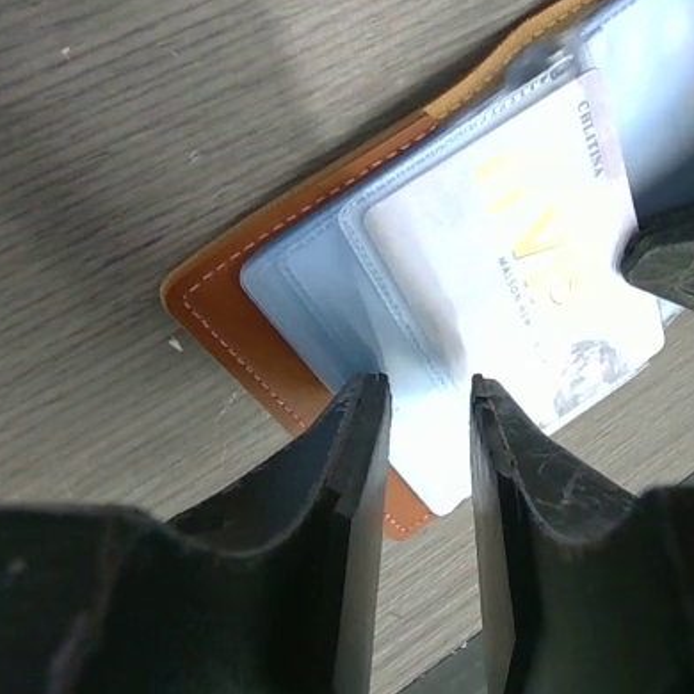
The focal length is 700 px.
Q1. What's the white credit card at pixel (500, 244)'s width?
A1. ~0.054 m

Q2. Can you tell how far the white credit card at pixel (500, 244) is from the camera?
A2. ~0.145 m

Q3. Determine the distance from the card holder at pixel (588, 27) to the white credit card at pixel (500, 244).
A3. ~0.045 m

